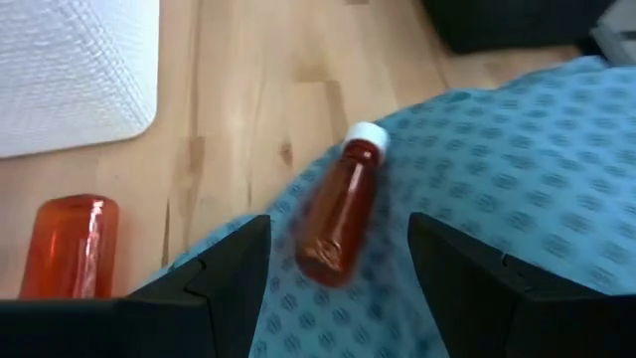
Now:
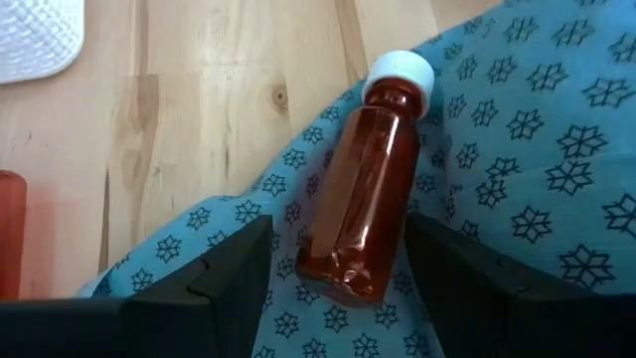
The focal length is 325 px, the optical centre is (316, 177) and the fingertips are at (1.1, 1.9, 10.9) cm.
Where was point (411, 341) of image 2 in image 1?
[371, 310]
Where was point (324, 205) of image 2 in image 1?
[314, 219]
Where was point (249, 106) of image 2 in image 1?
[265, 159]
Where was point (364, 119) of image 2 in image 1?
[340, 166]
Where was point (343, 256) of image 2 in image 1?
[325, 253]
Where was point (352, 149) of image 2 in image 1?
[332, 184]
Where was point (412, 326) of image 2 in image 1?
[372, 300]
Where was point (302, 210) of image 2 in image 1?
[300, 225]
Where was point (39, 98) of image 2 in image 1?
[125, 153]
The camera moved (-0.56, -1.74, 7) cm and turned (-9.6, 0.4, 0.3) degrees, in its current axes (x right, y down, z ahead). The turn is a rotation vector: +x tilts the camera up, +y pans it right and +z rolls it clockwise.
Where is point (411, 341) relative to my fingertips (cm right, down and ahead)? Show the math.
Match in image 1: (371, 310)
Lens distortion: small
Without the rotation = (371, 310) rotated by (9.6, -0.4, -0.3) degrees = (366, 250)
Disparity in y = 250 - 341 = -91 px
Pixels from centre = 250 - 177 = 73 px
Depth = (focal length * move down - pixels from centre * move ahead) / disparity = (325 * (-1.74) - 73 * 7) / (-91) = (-565.5 - 511) / (-91) = -1076.5 / (-91) = 11.8 cm
Right of the camera = (x - centre x) * depth / focal length = (411 - 316) * 11.8 / 325 = 3.4 cm
Down from the camera = (y - centre y) * depth / focal length = (341 - 177) * 11.8 / 325 = 6.0 cm
From the fingertips = (right, down, depth) - fingertips = (3.4, 6.0, 11.8) - (1.1, 1.9, 10.9) = (2.3, 4.1, 0.9) cm
Would the fingertips close on that exact spot? no
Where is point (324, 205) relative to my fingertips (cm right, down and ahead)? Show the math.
Match in image 1: (314, 219)
Lens distortion: small
Without the rotation = (314, 219) rotated by (9.6, -0.4, -0.3) degrees = (312, 164)
Disparity in y = 164 - 205 = -41 px
Pixels from centre = 164 - 177 = -13 px
Depth = (focal length * move down - pixels from centre * move ahead) / disparity = (325 * (-1.74) - (-13) * 7) / (-41) = (-565.5 - (-91)) / (-41) = -474.5 / (-41) = 11.6 cm
Right of the camera = (x - centre x) * depth / focal length = (324 - 316) * 11.6 / 325 = 0.3 cm
Down from the camera = (y - centre y) * depth / focal length = (205 - 177) * 11.6 / 325 = 1.0 cm
From the fingertips = (right, down, depth) - fingertips = (0.3, 1.0, 11.6) - (1.1, 1.9, 10.9) = (-0.8, -0.9, 0.7) cm
Would the fingertips close on that exact spot? maybe
